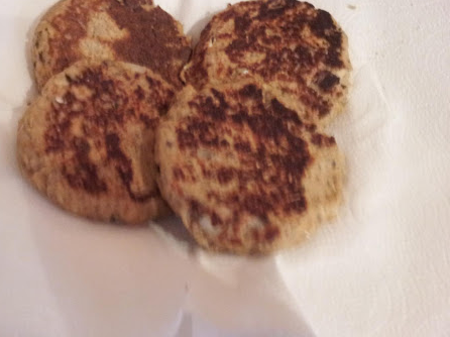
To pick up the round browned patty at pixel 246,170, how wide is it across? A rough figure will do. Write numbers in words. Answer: four inches
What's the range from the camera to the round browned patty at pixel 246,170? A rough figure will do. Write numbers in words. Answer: thirteen inches
